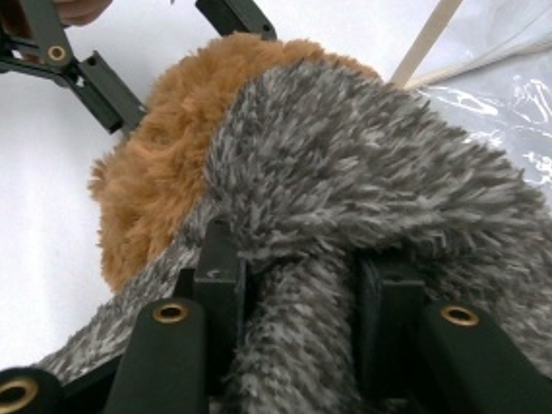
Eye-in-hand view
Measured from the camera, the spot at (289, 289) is 3.0 inches away.
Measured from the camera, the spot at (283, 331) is 2.8 inches away.
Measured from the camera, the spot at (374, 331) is 2.9 inches away.
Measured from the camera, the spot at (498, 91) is 12.5 inches away.
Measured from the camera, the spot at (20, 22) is 5.7 inches away.
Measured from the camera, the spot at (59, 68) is 5.4 inches away.
